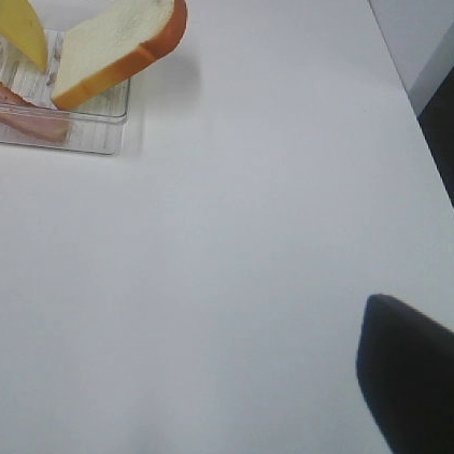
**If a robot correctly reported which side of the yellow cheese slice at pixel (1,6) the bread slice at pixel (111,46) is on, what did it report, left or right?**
right

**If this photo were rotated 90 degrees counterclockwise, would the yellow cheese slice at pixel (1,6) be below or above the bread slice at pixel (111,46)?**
below

